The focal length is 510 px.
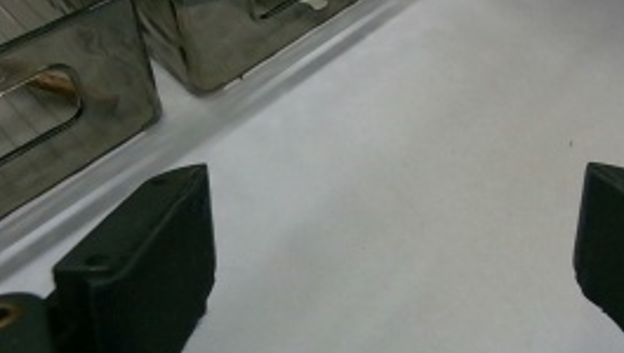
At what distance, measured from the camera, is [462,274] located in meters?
0.22

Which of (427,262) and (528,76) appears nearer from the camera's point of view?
(427,262)

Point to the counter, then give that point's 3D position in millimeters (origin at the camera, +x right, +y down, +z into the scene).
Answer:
(516,88), at (115, -49, 276)

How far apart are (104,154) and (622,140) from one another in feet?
0.85

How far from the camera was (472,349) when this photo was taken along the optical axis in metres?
0.20

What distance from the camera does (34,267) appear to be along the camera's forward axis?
0.21 meters

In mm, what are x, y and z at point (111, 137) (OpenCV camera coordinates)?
(-87, -17, 232)

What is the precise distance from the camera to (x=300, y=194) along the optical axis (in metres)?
0.23

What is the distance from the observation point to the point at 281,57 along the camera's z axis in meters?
0.28

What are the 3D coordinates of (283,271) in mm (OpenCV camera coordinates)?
(-11, 39, 214)

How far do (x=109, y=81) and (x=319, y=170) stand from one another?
0.316 feet

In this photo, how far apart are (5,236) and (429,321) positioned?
6.88 inches

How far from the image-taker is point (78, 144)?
0.22 meters

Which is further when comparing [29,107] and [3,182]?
[29,107]

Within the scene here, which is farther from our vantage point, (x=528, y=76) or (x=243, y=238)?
(x=528, y=76)

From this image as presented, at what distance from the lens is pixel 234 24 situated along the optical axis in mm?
236

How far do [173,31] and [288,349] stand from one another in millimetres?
142

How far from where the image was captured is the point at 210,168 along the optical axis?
239 mm
